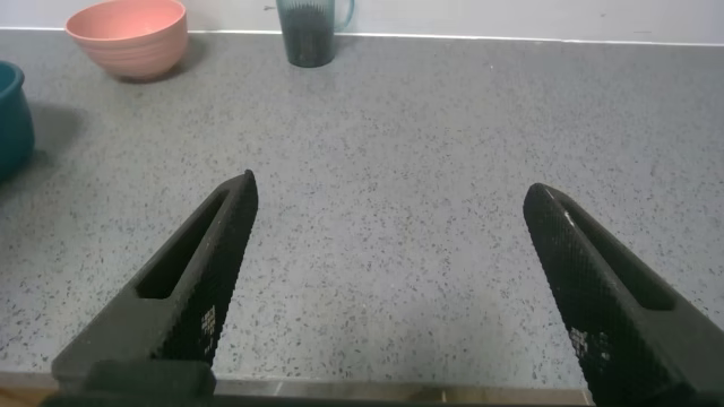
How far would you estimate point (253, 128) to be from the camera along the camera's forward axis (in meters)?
0.441

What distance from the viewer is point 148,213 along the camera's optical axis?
0.346 meters

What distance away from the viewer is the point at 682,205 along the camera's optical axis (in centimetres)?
36.0

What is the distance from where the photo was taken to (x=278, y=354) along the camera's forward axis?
0.849 feet

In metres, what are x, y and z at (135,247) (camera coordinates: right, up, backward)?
(-0.196, -0.034, -0.319)

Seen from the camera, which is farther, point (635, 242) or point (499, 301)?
point (635, 242)

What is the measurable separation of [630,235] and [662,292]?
12.37 inches

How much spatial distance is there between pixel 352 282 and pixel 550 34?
0.578 metres

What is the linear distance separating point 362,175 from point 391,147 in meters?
0.058

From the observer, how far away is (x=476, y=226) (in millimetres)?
339

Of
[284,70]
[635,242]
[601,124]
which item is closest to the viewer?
[635,242]

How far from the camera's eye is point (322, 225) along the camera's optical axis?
0.338 meters

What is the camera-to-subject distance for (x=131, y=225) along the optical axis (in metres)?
0.336

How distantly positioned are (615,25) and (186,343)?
77.6 cm

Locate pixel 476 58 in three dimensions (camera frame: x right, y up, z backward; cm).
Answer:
(18.5, 23.6, -57.7)

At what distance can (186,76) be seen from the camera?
52.8 cm

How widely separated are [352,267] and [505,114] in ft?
0.981

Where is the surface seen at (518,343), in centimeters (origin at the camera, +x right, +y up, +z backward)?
(11.6, -9.9, -26.5)

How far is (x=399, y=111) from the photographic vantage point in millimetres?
469

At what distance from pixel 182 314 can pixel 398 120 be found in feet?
1.351

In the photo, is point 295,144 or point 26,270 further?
point 295,144

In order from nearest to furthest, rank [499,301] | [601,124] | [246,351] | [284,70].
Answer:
[246,351], [499,301], [601,124], [284,70]

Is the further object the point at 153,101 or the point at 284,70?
the point at 284,70
